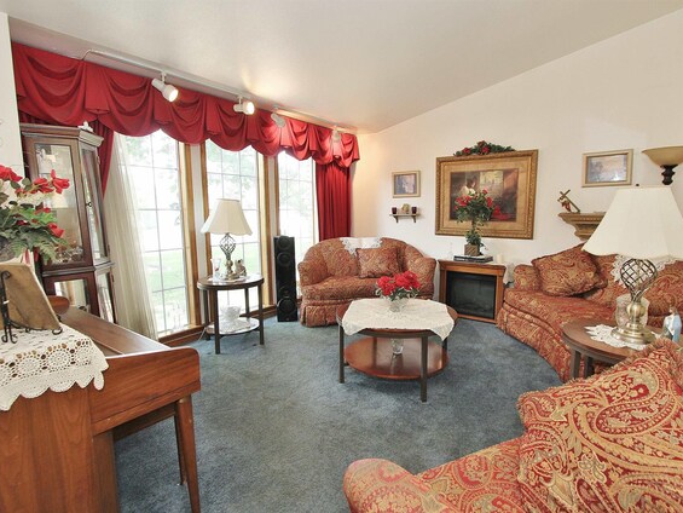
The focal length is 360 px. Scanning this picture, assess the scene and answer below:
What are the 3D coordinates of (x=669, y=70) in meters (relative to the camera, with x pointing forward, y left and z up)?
(3.21, -3.08, 1.75)

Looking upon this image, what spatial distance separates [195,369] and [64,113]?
2427 mm

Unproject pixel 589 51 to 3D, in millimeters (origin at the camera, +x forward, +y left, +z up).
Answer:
(3625, -2605, 2151)

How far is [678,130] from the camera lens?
3.22 m

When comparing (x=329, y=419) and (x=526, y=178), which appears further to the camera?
(x=526, y=178)

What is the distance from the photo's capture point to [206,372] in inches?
120

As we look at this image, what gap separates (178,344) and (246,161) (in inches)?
87.0

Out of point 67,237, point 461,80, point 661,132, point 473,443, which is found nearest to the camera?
point 473,443

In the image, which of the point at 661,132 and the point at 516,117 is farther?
the point at 516,117

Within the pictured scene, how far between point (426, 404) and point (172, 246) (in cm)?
291

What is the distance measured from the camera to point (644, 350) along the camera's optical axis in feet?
3.28

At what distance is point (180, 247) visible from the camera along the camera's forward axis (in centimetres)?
384

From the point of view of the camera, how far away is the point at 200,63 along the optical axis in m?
3.04

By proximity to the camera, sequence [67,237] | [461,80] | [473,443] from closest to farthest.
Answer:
[473,443] → [67,237] → [461,80]

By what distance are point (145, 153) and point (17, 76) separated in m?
1.09

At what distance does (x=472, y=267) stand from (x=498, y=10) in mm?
2602

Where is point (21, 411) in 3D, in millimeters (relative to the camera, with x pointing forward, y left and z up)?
(1105, 948, -461)

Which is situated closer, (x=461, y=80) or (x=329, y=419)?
(x=329, y=419)

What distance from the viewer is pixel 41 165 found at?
2.48 m

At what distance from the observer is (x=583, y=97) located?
3.71 metres

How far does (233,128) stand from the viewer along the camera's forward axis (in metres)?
3.87

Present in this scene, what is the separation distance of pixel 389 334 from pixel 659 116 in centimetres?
341

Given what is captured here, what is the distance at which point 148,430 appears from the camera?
7.50 ft
